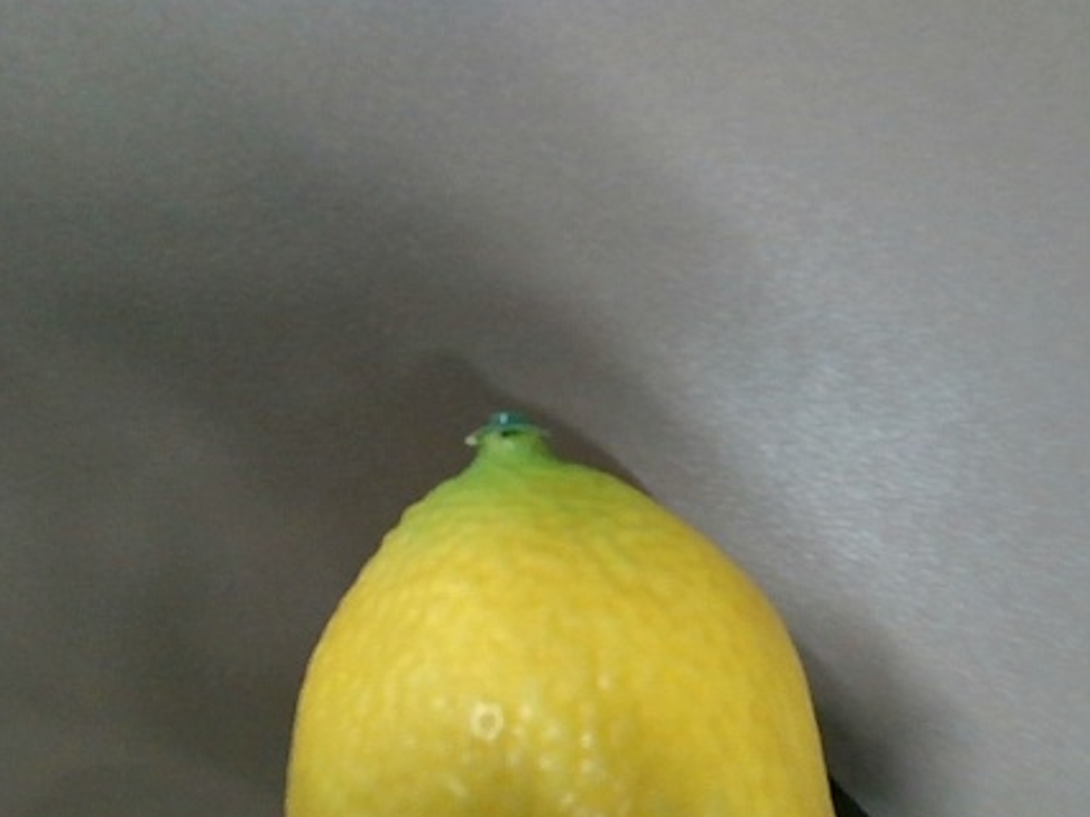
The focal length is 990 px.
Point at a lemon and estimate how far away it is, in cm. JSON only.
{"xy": [557, 810], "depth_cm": 9.1}
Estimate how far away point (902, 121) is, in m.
0.140
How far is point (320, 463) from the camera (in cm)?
13.8
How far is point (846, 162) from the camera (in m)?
0.140
